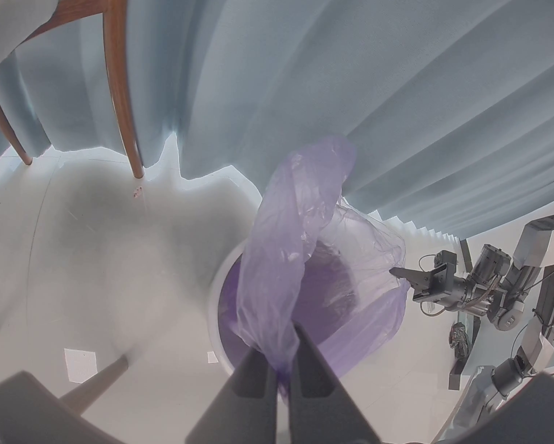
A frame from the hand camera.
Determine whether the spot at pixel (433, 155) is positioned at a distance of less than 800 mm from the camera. yes
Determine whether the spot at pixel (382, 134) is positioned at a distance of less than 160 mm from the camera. no
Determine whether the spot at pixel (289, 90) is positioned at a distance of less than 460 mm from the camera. yes
